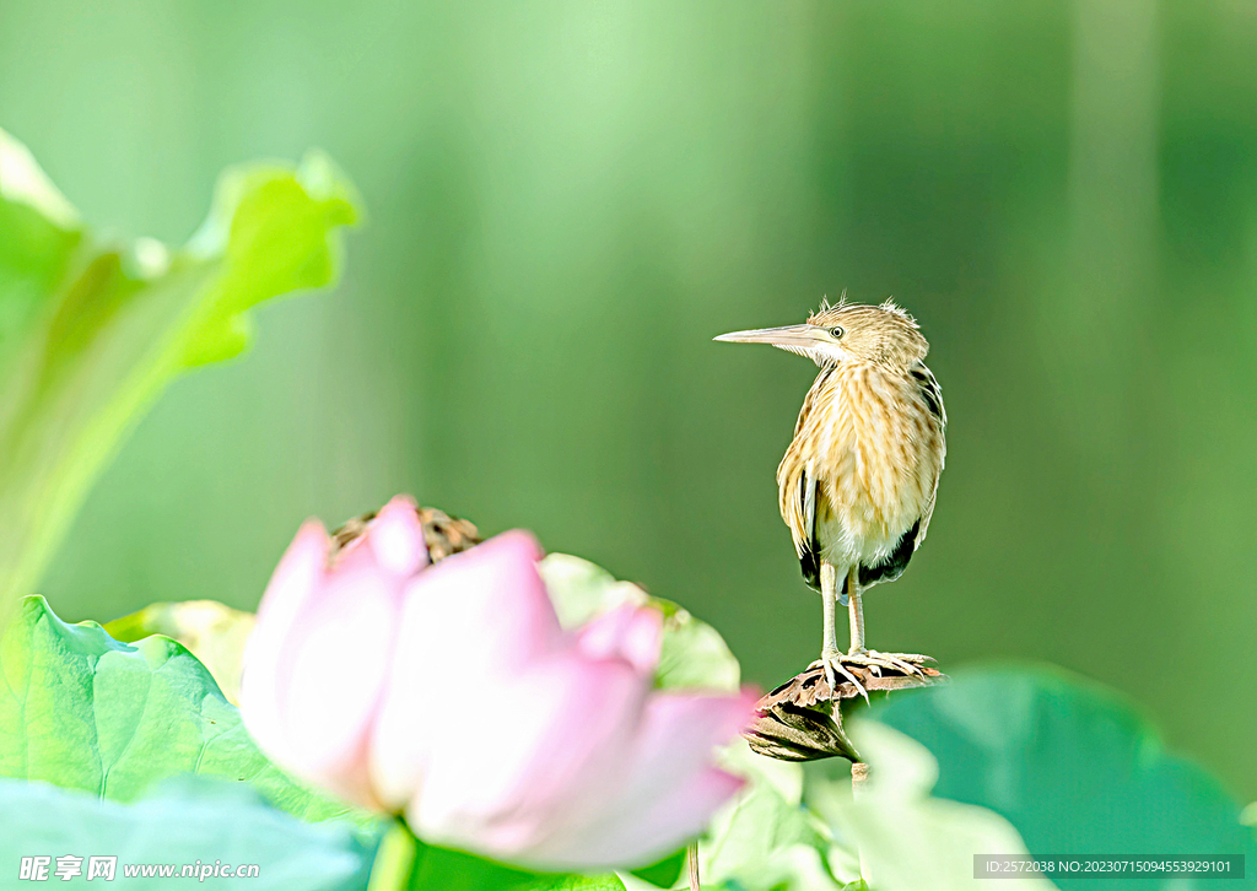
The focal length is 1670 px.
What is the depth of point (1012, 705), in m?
0.751
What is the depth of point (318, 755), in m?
0.643
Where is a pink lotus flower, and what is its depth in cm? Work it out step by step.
Location: (478, 701)
Edge pixels: (259, 611), (723, 799)
Apparent span = sqrt((723 - 259)^2 + (799 - 611)^2) = 501 px
Physical span: about 19.0 cm
Depth = focal length * physical span / apparent span = 1670 * 19.0 / 501 = 63.3 cm
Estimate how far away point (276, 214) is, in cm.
66.3
